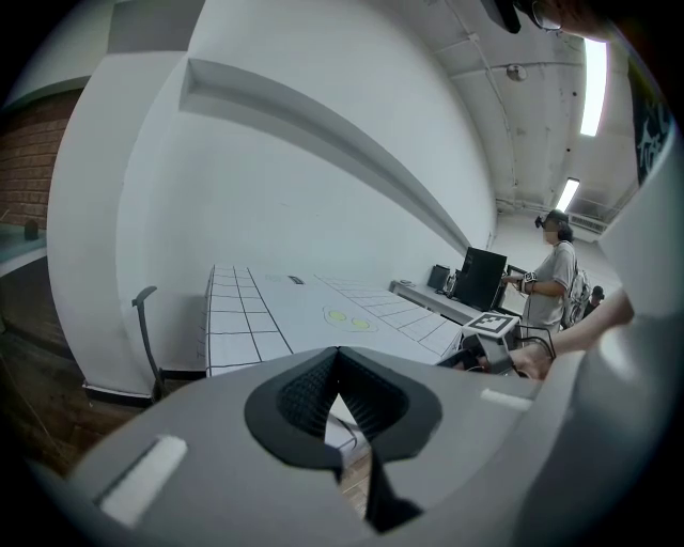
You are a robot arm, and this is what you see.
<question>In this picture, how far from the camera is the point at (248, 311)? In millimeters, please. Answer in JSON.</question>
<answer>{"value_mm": 305}</answer>
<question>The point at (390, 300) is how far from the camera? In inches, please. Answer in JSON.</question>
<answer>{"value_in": 25.9}</answer>
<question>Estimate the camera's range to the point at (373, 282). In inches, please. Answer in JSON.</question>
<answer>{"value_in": 43.7}</answer>
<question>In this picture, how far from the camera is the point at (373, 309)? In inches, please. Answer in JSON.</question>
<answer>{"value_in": 20.3}</answer>
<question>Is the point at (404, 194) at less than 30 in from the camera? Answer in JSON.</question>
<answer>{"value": false}</answer>
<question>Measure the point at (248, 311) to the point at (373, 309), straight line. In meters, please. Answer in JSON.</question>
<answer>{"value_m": 0.370}</answer>
